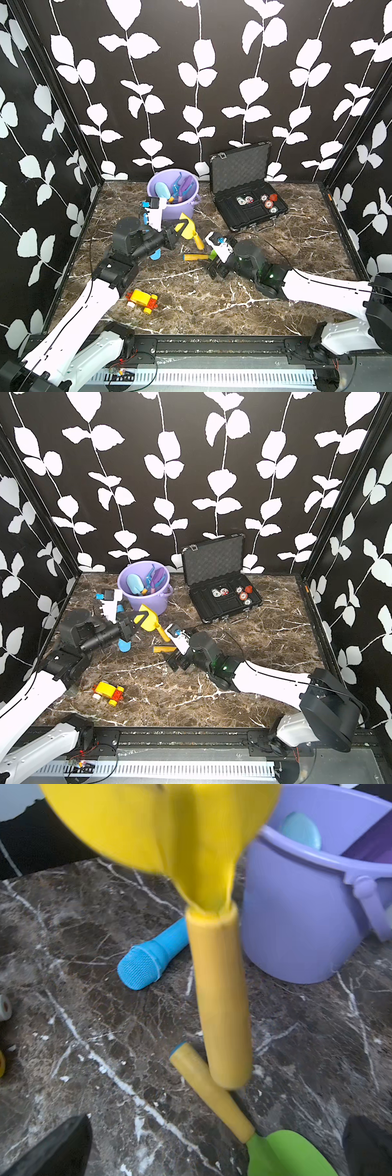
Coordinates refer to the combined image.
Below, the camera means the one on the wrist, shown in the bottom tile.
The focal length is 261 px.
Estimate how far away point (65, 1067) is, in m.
0.269
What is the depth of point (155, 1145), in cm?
23.6
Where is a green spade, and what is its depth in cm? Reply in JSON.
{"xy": [288, 1169], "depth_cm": 23.1}
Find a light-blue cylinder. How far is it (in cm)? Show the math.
Position in the image: (152, 956)
Endpoints: (148, 941), (165, 969)
Size in pixels = √((165 − 148)² + (969 − 941)²) = 33 px
Physical size ≈ 3.9 cm
Depth = focal length × physical size ÷ size in pixels = 261 × 3.9 ÷ 33 = 30.8 cm
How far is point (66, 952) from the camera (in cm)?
36.3
